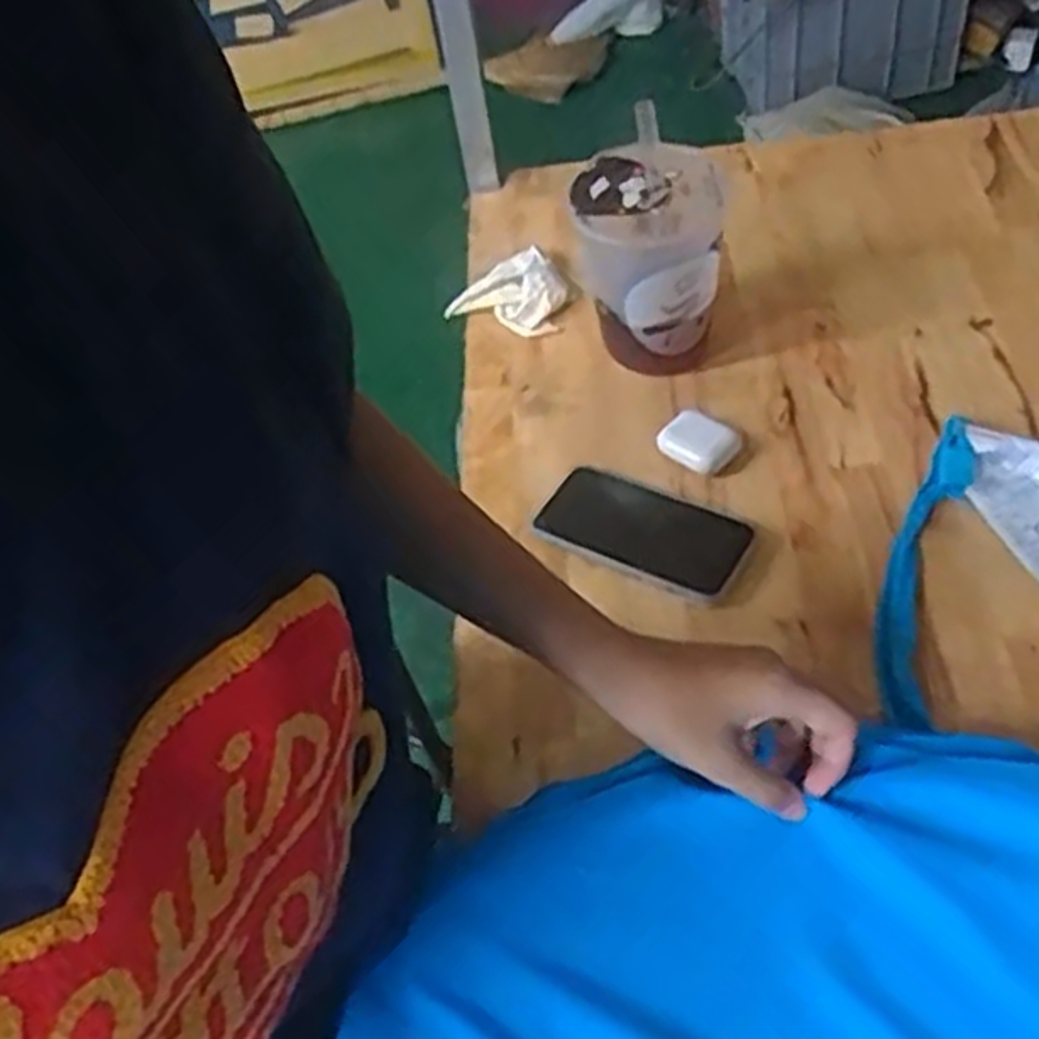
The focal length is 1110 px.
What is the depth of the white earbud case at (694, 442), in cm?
79.0
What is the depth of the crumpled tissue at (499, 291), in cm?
91.5
